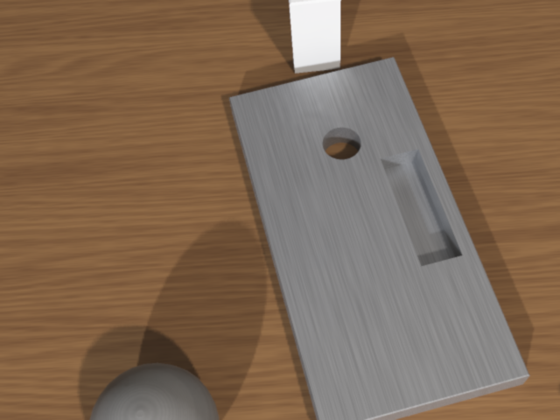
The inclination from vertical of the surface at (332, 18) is 0°.
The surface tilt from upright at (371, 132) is 90°.
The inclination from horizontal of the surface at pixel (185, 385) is 50°.
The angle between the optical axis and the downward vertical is 29°.
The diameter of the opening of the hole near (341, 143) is 19 millimetres.
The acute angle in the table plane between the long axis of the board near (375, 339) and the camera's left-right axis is 76°.
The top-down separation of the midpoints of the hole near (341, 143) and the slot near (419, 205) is 50 millimetres.
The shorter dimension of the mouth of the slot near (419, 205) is 19 millimetres.
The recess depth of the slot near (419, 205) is 11 millimetres.
